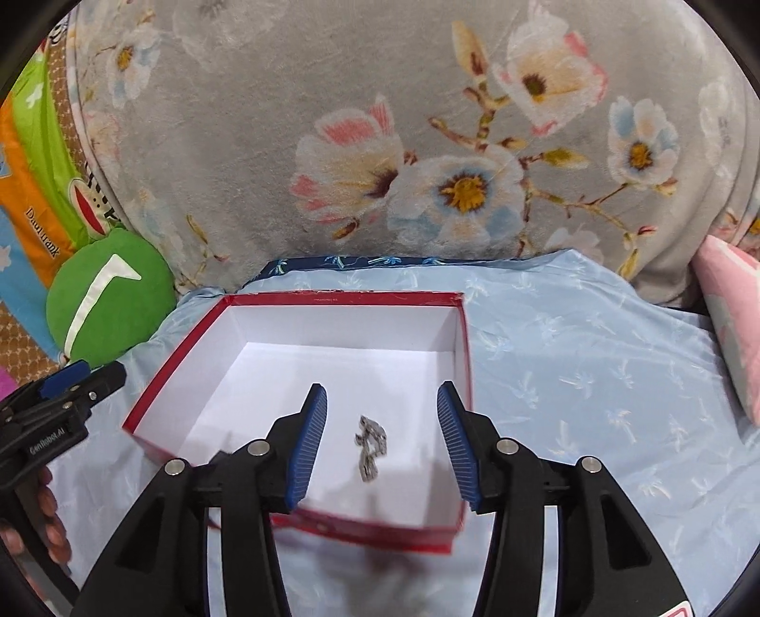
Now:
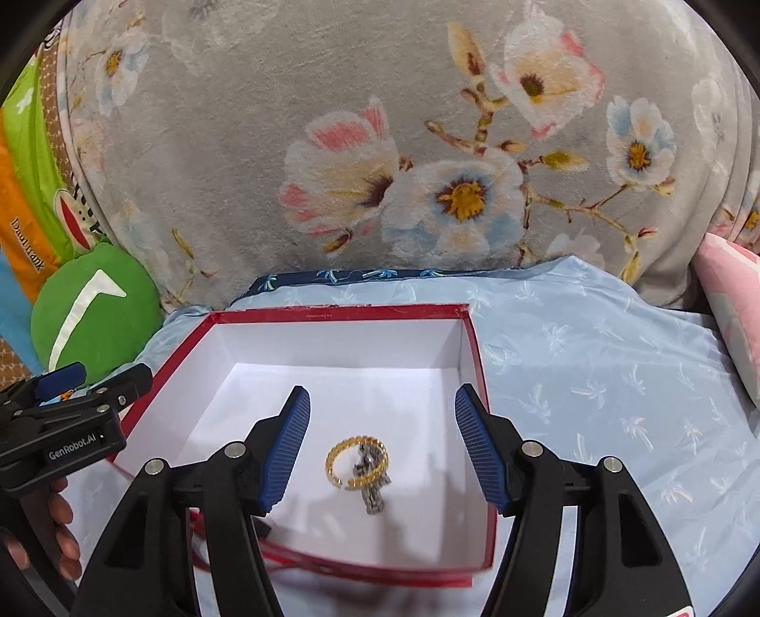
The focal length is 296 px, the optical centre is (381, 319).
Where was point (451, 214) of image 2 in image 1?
[453, 206]
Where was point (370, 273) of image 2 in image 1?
[375, 260]
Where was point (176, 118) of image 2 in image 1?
[190, 112]
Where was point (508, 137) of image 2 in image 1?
[509, 134]
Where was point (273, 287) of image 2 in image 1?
[284, 271]
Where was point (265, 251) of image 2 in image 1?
[276, 237]
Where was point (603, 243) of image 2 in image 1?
[603, 238]
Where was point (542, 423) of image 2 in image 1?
[528, 407]
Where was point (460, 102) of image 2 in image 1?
[463, 100]
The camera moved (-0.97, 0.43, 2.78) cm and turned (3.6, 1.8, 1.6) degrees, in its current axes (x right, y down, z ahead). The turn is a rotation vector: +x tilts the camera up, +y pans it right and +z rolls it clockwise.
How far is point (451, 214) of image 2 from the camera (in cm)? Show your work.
In image 1: (453, 206)
Lens distortion: too large to triangulate
Depth ≈ 39.4 cm
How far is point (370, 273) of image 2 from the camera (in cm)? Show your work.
In image 1: (375, 260)
Lens distortion: small
Corrected for the turn = (375, 260) rotated by (-3.6, -1.8, -1.6) degrees = (364, 279)
Parallax in x = 364 − 370 = -6 px, too small to triangulate
Depth ≈ 45.1 cm
